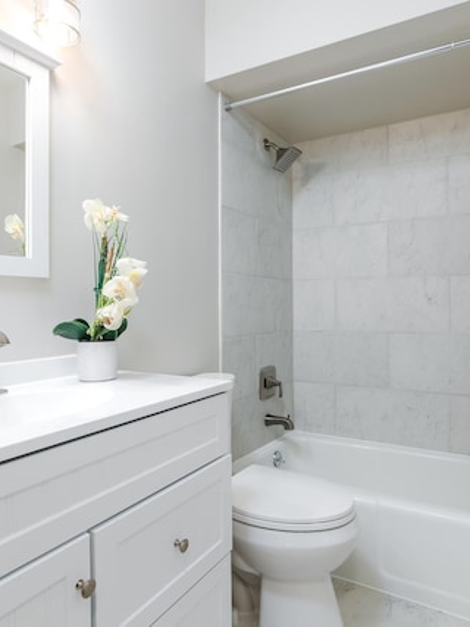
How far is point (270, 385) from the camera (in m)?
2.316
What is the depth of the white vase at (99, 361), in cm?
120.7
